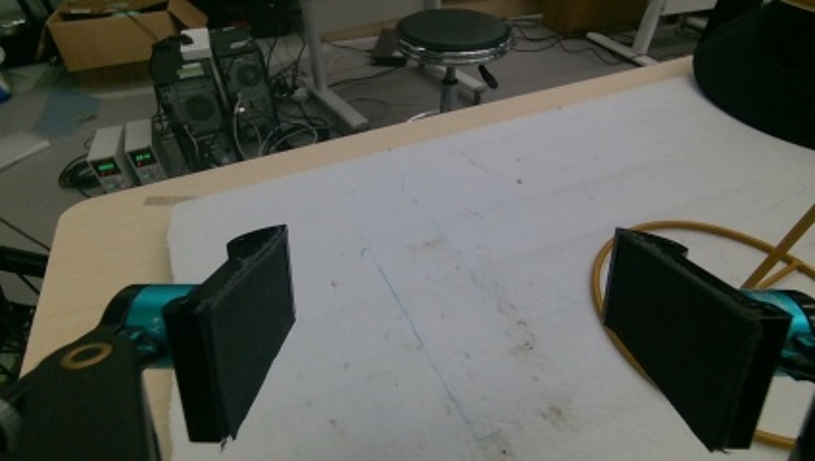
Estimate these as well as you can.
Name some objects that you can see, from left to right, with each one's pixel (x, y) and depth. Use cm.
1. cardboard box: [87, 35], 191.8 cm
2. black computer tower: [189, 98], 126.1 cm
3. black computer tower: [241, 66], 144.3 cm
4. black round stool: [452, 37], 106.6 cm
5. black hat: [758, 66], 43.6 cm

